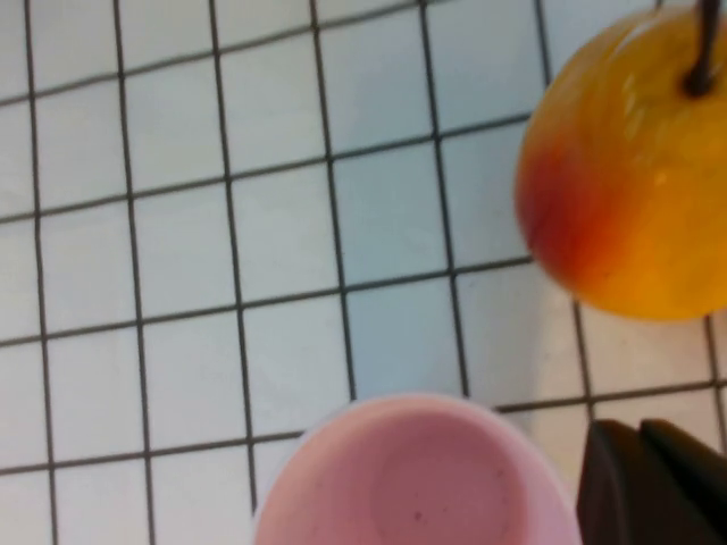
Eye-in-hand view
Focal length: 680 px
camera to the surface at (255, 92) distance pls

0.250m

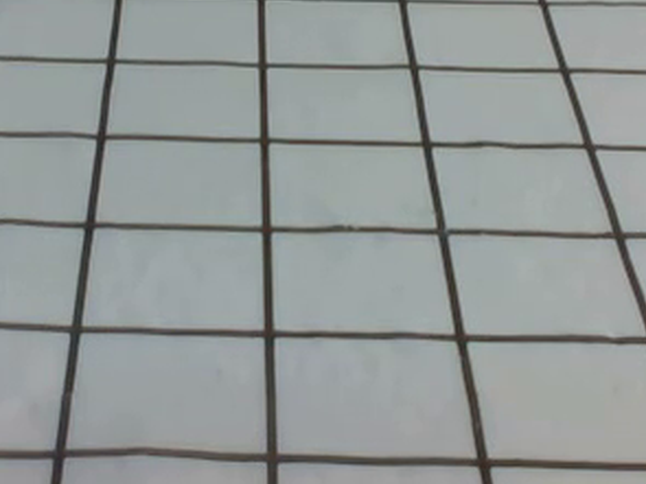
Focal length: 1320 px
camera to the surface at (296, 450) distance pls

0.305m

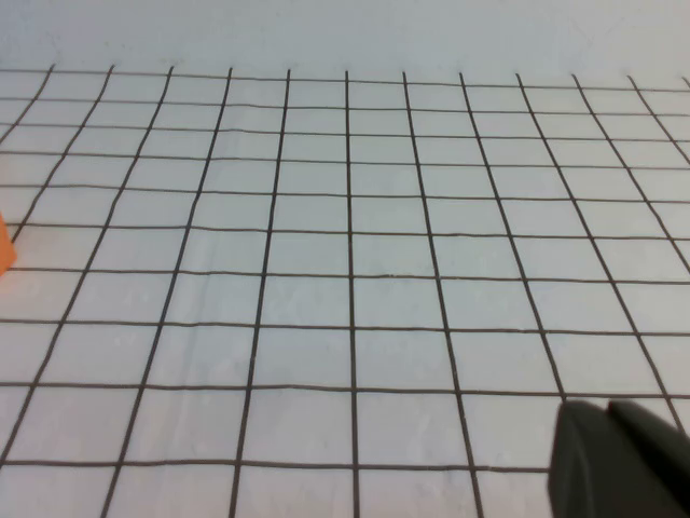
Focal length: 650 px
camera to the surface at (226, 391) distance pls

0.298m

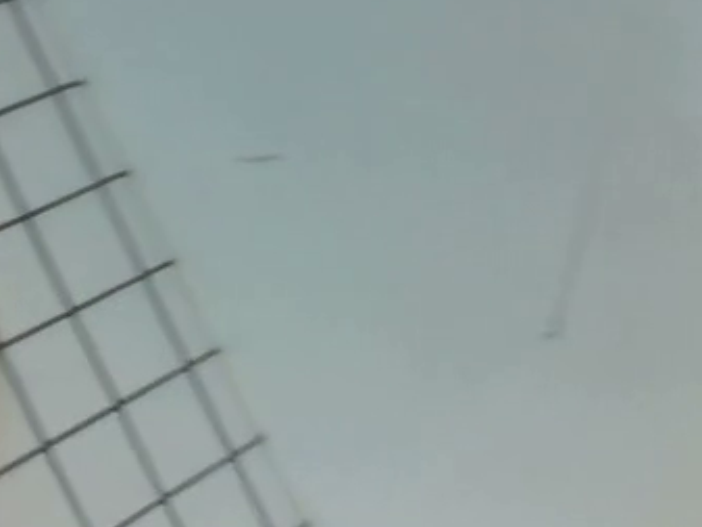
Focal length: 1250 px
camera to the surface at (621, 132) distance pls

0.391m

